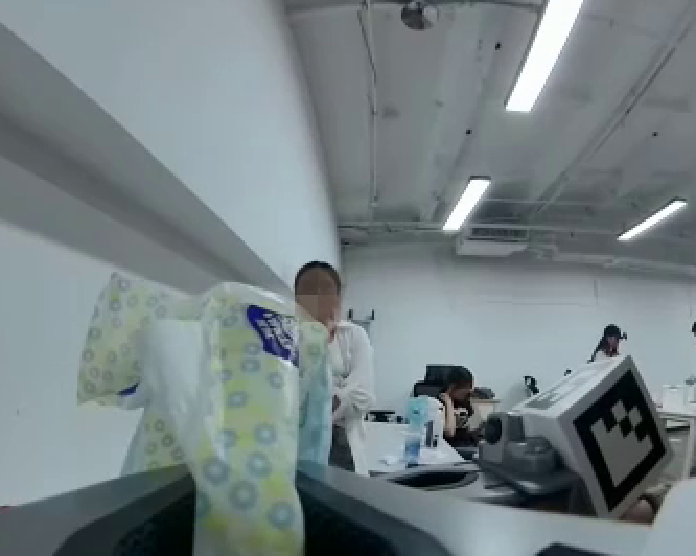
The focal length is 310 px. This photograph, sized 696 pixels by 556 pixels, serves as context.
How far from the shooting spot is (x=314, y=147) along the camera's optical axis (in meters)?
2.195

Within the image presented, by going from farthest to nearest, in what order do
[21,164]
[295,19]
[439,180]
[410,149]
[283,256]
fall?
[439,180] → [410,149] → [295,19] → [283,256] → [21,164]

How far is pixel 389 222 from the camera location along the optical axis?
13.265 feet

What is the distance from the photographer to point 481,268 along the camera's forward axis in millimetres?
4599

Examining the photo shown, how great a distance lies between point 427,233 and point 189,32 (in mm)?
4158

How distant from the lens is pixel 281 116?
1256 millimetres

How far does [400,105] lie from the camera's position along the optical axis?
8.222 ft

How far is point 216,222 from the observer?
674 mm

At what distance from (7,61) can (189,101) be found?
351 millimetres

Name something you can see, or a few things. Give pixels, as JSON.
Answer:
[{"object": "wrap", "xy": [249, 469]}]

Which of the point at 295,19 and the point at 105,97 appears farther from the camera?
the point at 295,19

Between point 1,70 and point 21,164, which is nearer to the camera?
point 1,70

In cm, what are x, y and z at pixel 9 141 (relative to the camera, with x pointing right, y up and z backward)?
(-45.2, 21.8, -26.3)

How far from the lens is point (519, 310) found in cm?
442.3

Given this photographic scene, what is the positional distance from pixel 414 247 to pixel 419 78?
8.780ft

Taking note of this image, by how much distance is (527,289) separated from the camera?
4506mm

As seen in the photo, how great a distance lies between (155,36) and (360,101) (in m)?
2.173

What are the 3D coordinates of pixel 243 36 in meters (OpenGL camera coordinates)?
(-0.267, 0.757, -0.823)
